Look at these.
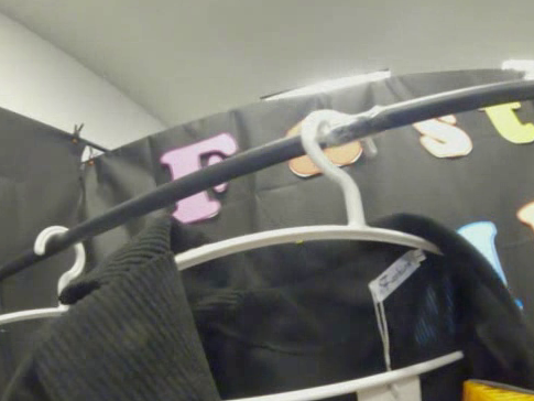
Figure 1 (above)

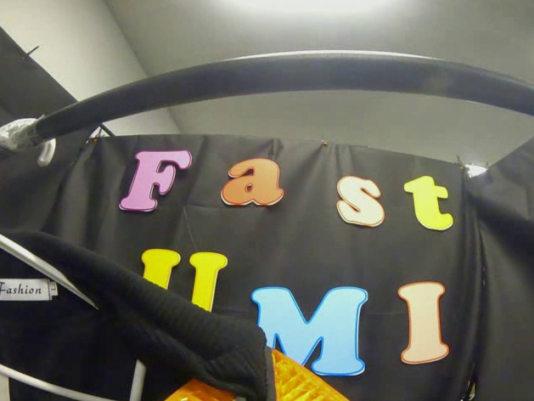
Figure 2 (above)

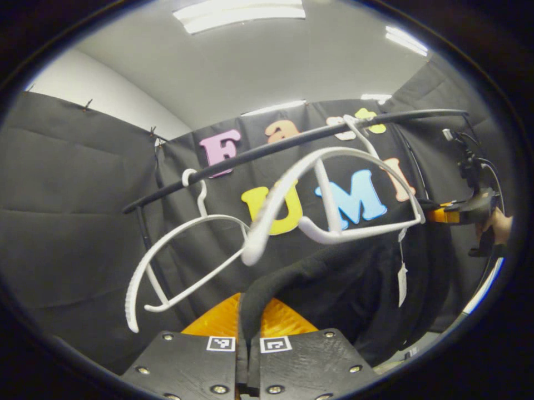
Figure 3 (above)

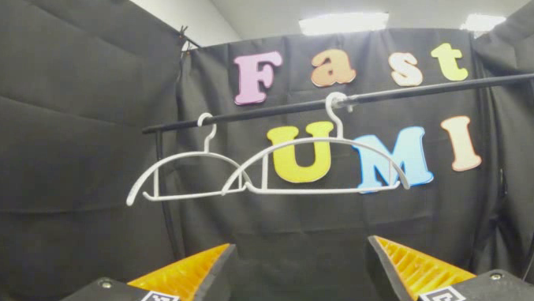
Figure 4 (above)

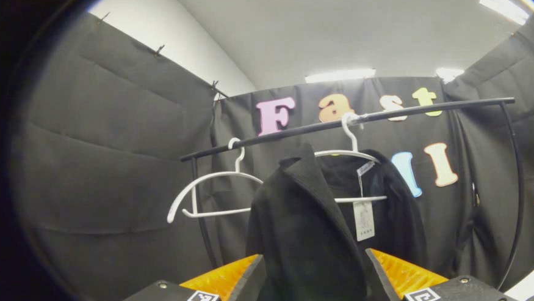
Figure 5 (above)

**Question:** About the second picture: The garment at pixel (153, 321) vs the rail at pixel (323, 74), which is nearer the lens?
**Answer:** the rail

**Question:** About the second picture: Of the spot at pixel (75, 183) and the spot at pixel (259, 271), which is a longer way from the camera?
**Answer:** the spot at pixel (75, 183)

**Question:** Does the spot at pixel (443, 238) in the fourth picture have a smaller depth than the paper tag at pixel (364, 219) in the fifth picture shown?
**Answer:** no

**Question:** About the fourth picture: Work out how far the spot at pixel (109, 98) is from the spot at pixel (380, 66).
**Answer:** ~120.7cm

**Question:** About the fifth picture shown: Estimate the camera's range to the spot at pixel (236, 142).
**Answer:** ~50.6cm

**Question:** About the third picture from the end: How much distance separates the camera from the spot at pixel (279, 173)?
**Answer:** ~100.1cm

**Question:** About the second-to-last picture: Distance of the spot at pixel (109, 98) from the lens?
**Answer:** ~84.9cm

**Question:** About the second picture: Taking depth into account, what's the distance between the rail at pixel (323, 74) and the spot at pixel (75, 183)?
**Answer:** ~122.2cm

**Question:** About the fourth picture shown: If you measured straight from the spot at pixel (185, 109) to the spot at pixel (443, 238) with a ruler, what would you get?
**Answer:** ~136.6cm

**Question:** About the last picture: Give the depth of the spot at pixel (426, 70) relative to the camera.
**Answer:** ~203.2cm

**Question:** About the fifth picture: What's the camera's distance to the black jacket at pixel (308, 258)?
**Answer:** ~23.2cm

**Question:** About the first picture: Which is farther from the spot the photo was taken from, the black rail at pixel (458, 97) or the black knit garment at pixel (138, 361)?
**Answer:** the black rail

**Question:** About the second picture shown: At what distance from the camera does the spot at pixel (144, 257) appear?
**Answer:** ~80.9cm

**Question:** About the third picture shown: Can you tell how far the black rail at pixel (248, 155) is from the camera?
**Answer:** ~26.5cm

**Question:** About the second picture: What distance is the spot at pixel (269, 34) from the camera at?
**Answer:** ~171.6cm

